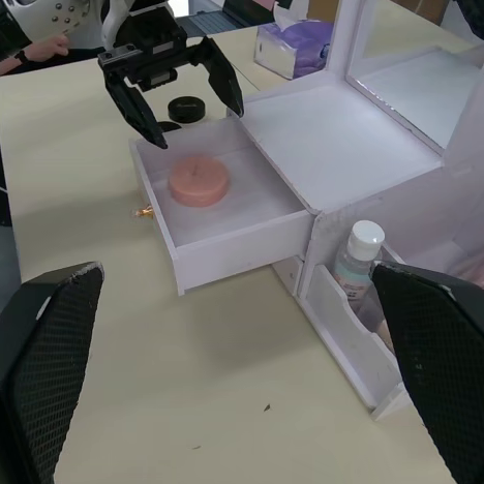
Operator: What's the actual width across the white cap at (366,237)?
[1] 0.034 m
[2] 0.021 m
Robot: 2
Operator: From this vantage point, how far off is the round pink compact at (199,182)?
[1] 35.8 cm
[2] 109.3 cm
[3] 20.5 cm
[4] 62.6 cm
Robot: 1
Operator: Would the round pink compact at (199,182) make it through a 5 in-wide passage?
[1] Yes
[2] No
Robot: 1
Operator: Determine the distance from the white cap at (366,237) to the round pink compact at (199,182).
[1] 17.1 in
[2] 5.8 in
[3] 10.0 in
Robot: 2
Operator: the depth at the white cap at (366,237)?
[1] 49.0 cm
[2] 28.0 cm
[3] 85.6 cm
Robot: 2
